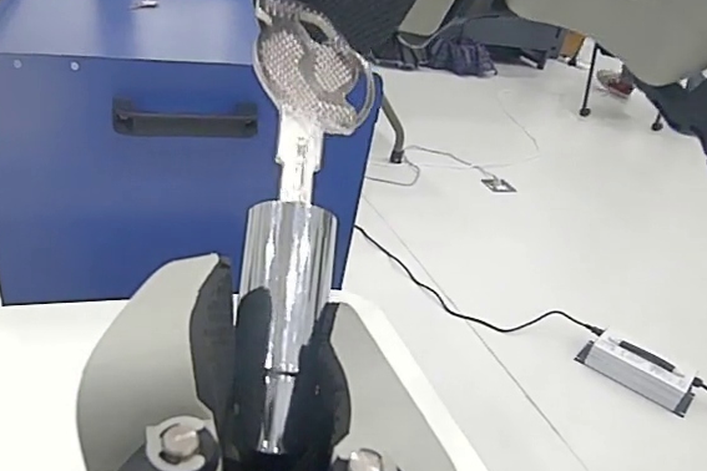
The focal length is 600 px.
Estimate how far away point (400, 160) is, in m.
2.667
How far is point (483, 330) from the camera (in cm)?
171.2
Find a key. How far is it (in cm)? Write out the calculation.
Location: (307, 67)
Edge pixels: (272, 100), (373, 82)
Size in the image = sqrt((373 - 272)**2 + (100 - 82)**2) = 103 px
Physical size ~ 2.4 cm
Distance from the camera = focal length * physical size / size in the image = 600 * 2.4 / 103 = 14.0 cm
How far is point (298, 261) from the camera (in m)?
0.126
